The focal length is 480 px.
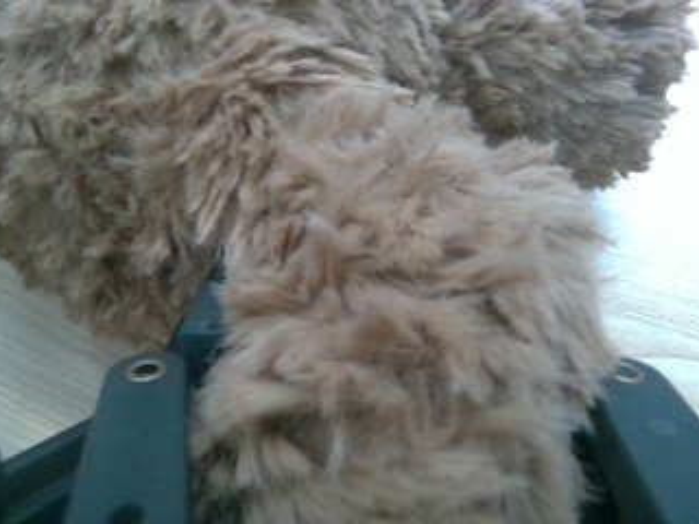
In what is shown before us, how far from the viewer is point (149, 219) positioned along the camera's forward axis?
89mm

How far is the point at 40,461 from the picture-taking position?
0.199ft

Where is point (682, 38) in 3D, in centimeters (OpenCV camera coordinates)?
(7.4, -5.0, 11.1)

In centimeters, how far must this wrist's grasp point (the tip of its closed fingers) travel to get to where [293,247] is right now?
4.3

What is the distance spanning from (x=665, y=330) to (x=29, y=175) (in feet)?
0.55

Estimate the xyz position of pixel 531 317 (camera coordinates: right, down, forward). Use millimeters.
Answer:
(25, 8, 67)

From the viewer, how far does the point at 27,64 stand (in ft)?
0.28

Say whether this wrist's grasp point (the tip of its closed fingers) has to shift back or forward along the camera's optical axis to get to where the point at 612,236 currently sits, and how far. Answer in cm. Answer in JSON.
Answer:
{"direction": "forward", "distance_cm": 5.9}

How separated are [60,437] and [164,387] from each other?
0.02 m

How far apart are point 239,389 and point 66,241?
5.6 cm

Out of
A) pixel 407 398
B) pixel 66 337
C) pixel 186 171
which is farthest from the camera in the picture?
pixel 66 337

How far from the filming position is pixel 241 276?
7.2cm

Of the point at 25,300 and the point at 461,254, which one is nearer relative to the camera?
the point at 461,254

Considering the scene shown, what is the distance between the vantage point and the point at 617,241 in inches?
6.73

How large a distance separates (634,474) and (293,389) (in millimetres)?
42

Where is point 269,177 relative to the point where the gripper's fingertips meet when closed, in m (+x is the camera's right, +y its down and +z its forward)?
(-0.013, -0.020, -0.036)

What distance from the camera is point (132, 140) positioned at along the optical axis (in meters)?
0.08

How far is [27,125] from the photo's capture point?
86 mm

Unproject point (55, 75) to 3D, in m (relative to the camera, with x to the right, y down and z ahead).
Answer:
(-0.056, -0.035, 0.085)

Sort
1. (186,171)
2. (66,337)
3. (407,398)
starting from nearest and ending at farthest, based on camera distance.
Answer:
(407,398) → (186,171) → (66,337)

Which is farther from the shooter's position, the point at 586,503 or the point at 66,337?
the point at 66,337

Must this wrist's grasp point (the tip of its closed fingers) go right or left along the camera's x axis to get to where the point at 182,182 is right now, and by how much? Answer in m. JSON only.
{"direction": "left", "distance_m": 0.030}

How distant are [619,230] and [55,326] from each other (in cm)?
20.6

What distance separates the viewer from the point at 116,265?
0.308ft

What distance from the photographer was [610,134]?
123 mm

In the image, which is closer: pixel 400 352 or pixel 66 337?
pixel 400 352

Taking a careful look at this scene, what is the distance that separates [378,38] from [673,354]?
0.12 meters
